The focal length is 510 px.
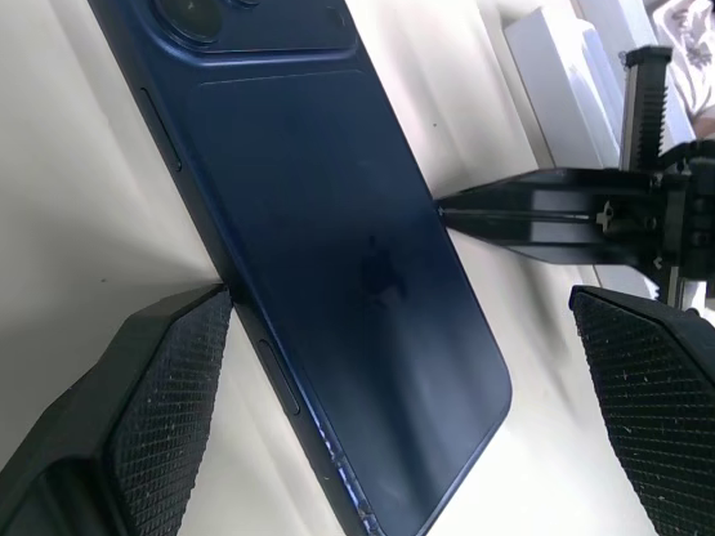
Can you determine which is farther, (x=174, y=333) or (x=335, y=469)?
(x=335, y=469)

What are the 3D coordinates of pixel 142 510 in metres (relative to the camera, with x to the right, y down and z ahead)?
(-0.027, 0.030, 0.062)

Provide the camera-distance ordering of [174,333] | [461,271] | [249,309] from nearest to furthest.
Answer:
[174,333] → [249,309] → [461,271]

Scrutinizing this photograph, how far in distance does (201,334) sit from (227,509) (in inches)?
1.35

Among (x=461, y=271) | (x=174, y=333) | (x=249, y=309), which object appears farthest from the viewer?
(x=461, y=271)

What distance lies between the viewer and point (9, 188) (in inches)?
3.19

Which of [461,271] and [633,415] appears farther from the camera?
[461,271]

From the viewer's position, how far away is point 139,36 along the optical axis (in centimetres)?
9.2

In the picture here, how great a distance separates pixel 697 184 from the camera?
152 millimetres

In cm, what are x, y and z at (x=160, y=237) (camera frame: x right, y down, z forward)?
(-3.8, -0.6, 9.6)

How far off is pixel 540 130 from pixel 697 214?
0.376 feet

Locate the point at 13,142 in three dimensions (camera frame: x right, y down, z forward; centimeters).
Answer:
(-5.7, -2.1, 8.3)

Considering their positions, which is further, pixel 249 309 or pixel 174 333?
pixel 249 309

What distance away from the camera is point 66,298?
3.33 inches

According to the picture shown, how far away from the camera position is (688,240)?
0.155 m

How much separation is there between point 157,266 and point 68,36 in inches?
1.84

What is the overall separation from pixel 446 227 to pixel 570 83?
5.27 inches

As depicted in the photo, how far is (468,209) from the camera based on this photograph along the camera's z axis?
0.526ft

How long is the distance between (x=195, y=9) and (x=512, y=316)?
13.8 cm

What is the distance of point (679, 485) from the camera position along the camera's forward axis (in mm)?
69

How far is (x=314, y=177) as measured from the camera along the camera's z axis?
0.113 meters

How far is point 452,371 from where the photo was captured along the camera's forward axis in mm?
133
